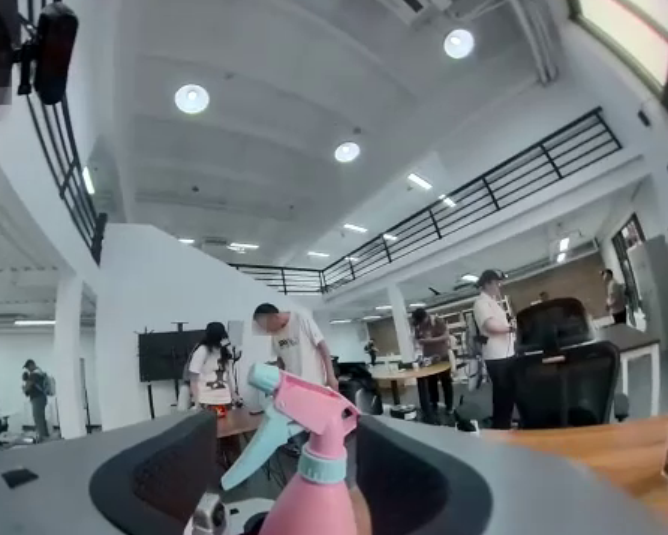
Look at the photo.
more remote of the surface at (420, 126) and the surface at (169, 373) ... surface at (420, 126)
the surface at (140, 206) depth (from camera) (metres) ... 4.0
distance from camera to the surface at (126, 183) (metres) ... 3.2
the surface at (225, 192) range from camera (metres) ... 4.7
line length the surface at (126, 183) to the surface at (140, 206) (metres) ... 1.0
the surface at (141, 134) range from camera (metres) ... 2.8
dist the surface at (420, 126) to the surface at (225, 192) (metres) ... 4.2
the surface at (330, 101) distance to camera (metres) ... 3.6
